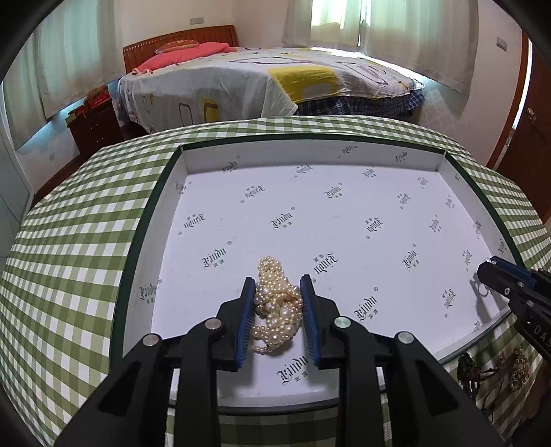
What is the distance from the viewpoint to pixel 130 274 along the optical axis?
0.101 m

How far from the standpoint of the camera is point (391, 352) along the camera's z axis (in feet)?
0.199

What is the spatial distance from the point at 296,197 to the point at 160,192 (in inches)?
4.51

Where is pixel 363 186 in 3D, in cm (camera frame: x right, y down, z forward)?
(8.4, -4.4, 19.3)

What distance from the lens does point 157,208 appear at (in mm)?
142

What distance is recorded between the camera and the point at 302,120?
0.328m

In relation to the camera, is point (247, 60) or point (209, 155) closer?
point (209, 155)

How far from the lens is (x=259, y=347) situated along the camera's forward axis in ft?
0.343

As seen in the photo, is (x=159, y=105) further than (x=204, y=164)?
Yes

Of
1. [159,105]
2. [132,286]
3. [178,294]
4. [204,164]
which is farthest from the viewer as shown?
[159,105]

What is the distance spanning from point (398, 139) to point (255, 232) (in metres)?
0.337

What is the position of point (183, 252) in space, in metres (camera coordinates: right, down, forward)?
(-0.071, 0.016, 0.146)

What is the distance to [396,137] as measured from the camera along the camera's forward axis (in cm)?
32.5

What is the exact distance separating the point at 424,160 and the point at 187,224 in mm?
280

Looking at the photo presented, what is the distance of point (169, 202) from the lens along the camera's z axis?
0.532 feet

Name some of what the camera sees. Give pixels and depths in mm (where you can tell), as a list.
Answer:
- red bedside cabinet [93, 120]
- bunched cream pearl necklace [276, 309]
- shallow white-lined box [344, 220]: 166 mm
- bed [262, 79]: 336 mm

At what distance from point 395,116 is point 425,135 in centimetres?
77.4

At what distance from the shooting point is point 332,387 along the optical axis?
90mm
